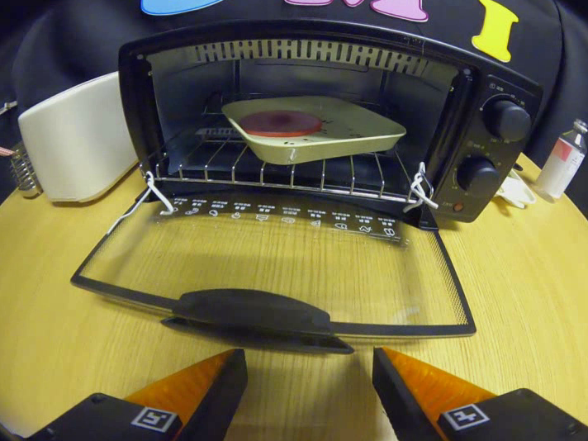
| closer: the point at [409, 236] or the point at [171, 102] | the point at [171, 102] |
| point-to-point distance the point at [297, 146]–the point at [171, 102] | 4.9 inches |
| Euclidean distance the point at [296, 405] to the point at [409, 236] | 7.4 inches |
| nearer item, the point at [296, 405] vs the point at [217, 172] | the point at [296, 405] |
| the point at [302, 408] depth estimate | 4.6 inches |
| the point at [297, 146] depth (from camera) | 7.6 inches |
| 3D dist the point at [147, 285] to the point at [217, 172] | 4.7 inches |
